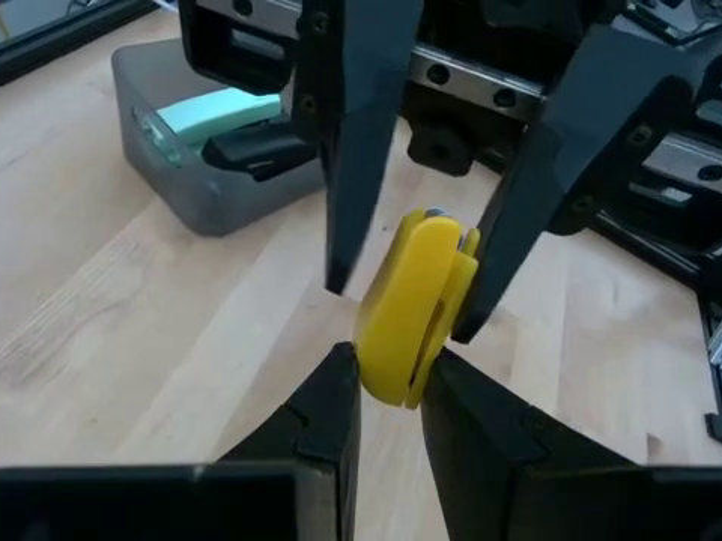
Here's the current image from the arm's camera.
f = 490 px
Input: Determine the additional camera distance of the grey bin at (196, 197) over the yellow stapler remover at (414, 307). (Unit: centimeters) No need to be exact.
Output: 25 cm
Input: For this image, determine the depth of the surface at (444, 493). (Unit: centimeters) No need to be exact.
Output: 9 cm
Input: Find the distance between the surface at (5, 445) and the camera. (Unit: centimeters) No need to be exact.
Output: 25 cm
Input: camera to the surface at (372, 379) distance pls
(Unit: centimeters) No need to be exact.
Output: 10 cm
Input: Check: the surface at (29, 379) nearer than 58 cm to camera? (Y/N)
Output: Y
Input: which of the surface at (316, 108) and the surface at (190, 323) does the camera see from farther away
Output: The surface at (190, 323)
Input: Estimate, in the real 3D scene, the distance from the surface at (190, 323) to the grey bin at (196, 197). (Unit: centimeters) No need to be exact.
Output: 9 cm
